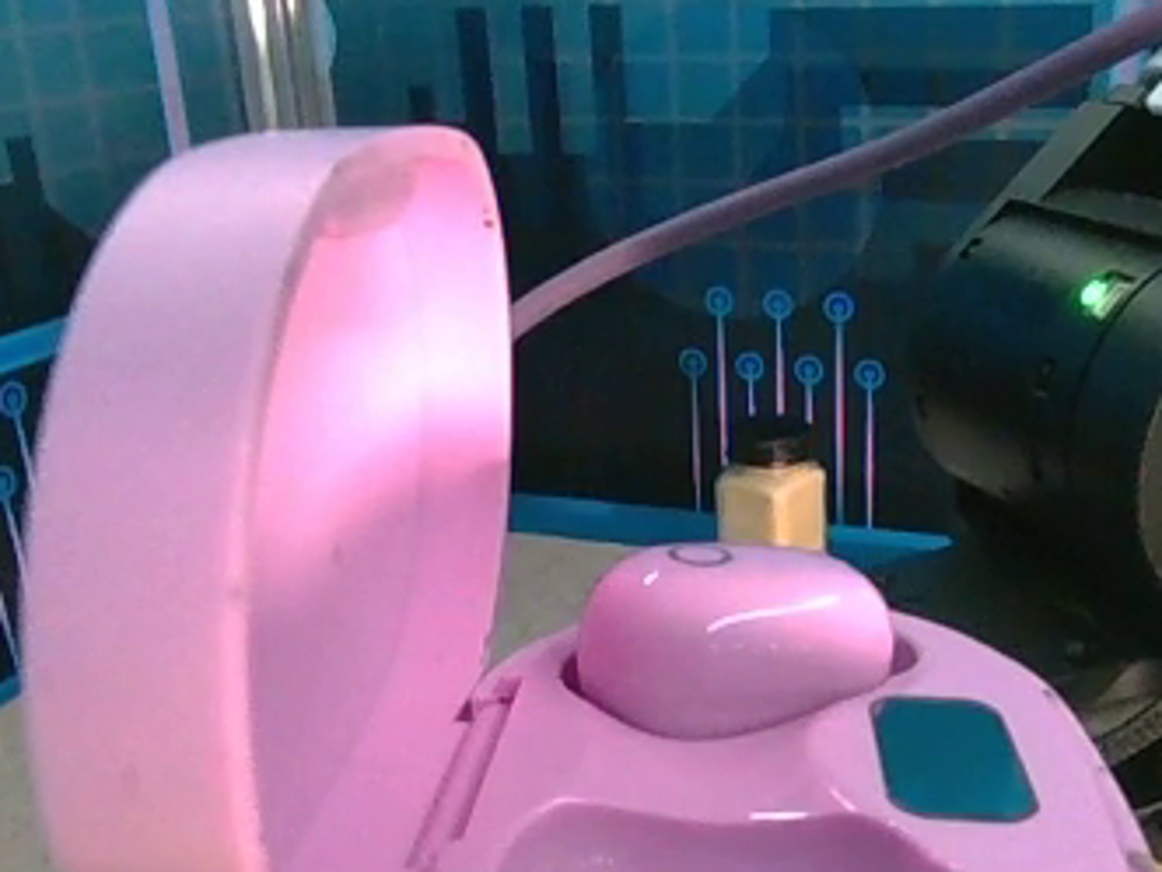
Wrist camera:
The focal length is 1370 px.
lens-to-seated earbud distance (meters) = 0.08
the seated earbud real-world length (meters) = 0.02
